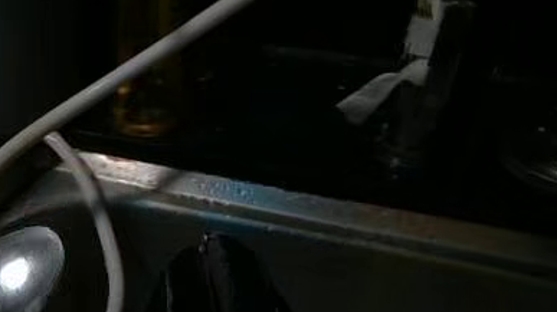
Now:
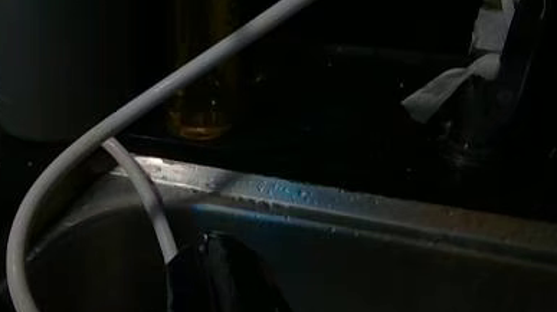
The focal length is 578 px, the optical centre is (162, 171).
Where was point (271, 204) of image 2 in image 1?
[212, 202]
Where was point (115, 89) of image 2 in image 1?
[59, 85]
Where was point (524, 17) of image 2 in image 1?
[451, 25]
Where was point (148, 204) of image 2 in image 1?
[91, 201]
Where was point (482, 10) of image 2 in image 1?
[415, 17]
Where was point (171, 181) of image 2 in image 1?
[115, 178]
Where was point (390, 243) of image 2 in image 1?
[325, 241]
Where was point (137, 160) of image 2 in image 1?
[81, 156]
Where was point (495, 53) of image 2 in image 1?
[424, 59]
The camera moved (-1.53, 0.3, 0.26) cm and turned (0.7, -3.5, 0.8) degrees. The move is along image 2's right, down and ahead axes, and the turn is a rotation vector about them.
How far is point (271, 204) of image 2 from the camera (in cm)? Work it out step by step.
Match in image 1: (212, 202)
Lens distortion: small
With the camera's turn undone = (212, 202) rotated by (-0.7, 3.5, -0.8) degrees = (248, 208)
Disparity in x = 248 - 271 = -23 px
Pixels from centre = 248 - 162 = 86 px
Depth = (focal length * move right - pixels from centre * move ahead) / disparity = (578 * (-1.53) - 86 * 0.26) / (-23) = (-884.34 - 22.36) / (-23) = -906.7 / (-23) = 39.4 cm
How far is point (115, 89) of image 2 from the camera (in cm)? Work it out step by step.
Match in image 1: (59, 85)
Lens distortion: small
With the camera's turn undone = (59, 85) rotated by (-0.7, 3.5, -0.8) degrees = (94, 94)
Disparity in x = 94 - 115 = -21 px
Pixels from centre = 94 - 162 = -68 px
Depth = (focal length * move right - pixels from centre * move ahead) / disparity = (578 * (-1.53) - (-68) * 0.26) / (-21) = (-884.34 - (-17.68)) / (-21) = -866.66 / (-21) = 41.3 cm
